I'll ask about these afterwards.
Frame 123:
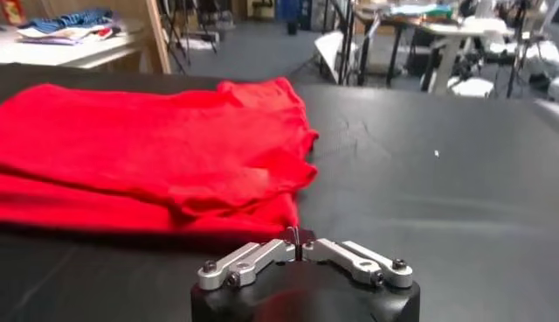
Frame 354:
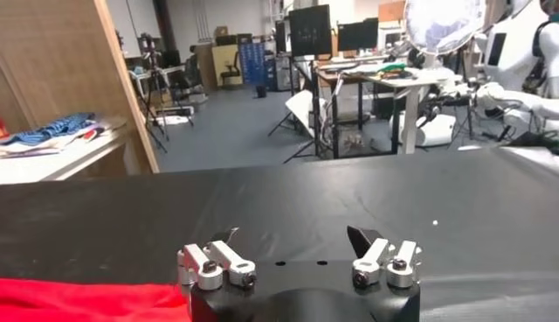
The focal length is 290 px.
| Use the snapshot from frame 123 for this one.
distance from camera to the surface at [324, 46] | 299.5 centimetres |
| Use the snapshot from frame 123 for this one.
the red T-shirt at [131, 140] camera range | 38.1 centimetres |
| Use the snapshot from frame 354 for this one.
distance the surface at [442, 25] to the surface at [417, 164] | 105.1 centimetres |
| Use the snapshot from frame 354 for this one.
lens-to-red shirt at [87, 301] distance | 31.9 centimetres |
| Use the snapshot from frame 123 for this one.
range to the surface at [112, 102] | 47.4 centimetres |
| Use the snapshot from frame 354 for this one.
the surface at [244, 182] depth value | 58.2 centimetres |
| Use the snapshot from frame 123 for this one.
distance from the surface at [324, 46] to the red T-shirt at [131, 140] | 295.1 centimetres |
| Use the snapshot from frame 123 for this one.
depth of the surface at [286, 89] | 52.4 centimetres |
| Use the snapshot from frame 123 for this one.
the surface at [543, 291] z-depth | 21.9 centimetres |
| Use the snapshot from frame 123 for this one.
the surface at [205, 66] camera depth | 360.4 centimetres |
